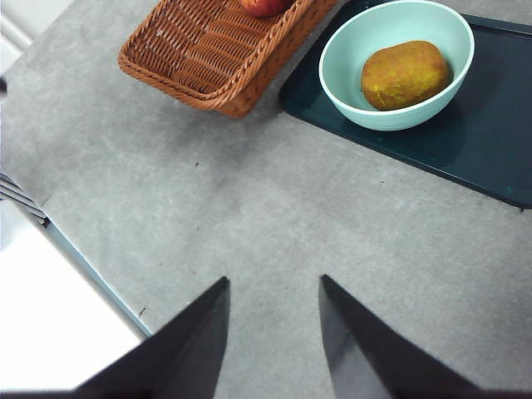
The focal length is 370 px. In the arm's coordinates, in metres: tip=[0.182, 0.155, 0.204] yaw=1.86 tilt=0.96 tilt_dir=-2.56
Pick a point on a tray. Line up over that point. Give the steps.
Tray: at (465, 141)
Where the gripper would land: (369, 361)
Error right in the picture: about 0.100 m
Error up in the picture: about 0.163 m
Picture right, in the arm's axes = (cos(yaw), sin(yaw)) = (cos(1.86), sin(1.86)) = (-0.285, 0.958)
Picture up, in the arm's axes = (-sin(yaw), cos(yaw)) = (-0.958, -0.285)
Move = error right * picture right + error up * picture up = 0.100 * (-0.285, 0.958) + 0.163 * (-0.958, -0.285) = (-0.185, 0.049) m
Target = tip + move = (0.182, 0.155) + (-0.185, 0.049) = (-0.003, 0.204) m
Length of the move = sqrt((-0.185)^2 + 0.049^2) = 0.191 m
Lined up already (within 0.02 m)? 0.191 >= 0.02, so no
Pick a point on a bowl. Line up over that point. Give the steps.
Bowl: at (350, 92)
Where the gripper would land: (369, 361)
Error right in the picture: about 0.016 m, after correcting for the viewing angle (in raw pixels, the point is left of the landing spot)
Error up in the picture: about 0.228 m
Picture right, in the arm's axes = (cos(yaw), sin(yaw)) = (cos(1.86), sin(1.86)) = (-0.285, 0.958)
Picture up, in the arm's axes = (-sin(yaw), cos(yaw)) = (-0.958, -0.285)
Move = error right * picture right + error up * picture up = 0.016 * (-0.285, 0.958) + 0.228 * (-0.958, -0.285) = (-0.223, -0.050) m
Target = tip + move = (0.182, 0.155) + (-0.223, -0.050) = (-0.041, 0.105) m
Length of the move = sqrt((-0.223)^2 + (-0.050)^2) = 0.229 m
Lined up already (within 0.02 m)? 0.229 >= 0.02, so no
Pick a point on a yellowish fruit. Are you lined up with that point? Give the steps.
Yellowish fruit: at (404, 74)
Where the gripper would land: (369, 361)
Error right in the picture: about 0.063 m
Error up in the picture: about 0.207 m
Picture right, in the arm's axes = (cos(yaw), sin(yaw)) = (cos(1.86), sin(1.86)) = (-0.285, 0.958)
Picture up, in the arm's axes = (-sin(yaw), cos(yaw)) = (-0.958, -0.285)
Move = error right * picture right + error up * picture up = 0.063 * (-0.285, 0.958) + 0.207 * (-0.958, -0.285) = (-0.216, 0.001) m
Target = tip + move = (0.182, 0.155) + (-0.216, 0.001) = (-0.034, 0.156) m
Length of the move = sqrt((-0.216)^2 + 0.001^2) = 0.216 m
Lined up (within 0.02 m)? 0.216 >= 0.02, so no
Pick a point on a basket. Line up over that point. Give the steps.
Basket: at (208, 58)
Where the gripper would land: (369, 361)
Error right in the picture: about -0.148 m
Error up in the picture: about 0.344 m
Picture right, in the arm's axes = (cos(yaw), sin(yaw)) = (cos(1.86), sin(1.86)) = (-0.285, 0.958)
Picture up, in the arm's axes = (-sin(yaw), cos(yaw)) = (-0.958, -0.285)
Move = error right * picture right + error up * picture up = -0.148 * (-0.285, 0.958) + 0.344 * (-0.958, -0.285) = (-0.287, -0.240) m
Target = tip + move = (0.182, 0.155) + (-0.287, -0.240) = (-0.105, -0.085) m
Length of the move = sqrt((-0.287)^2 + (-0.240)^2) = 0.374 m
Lined up already (within 0.02 m)? 0.374 >= 0.02, so no
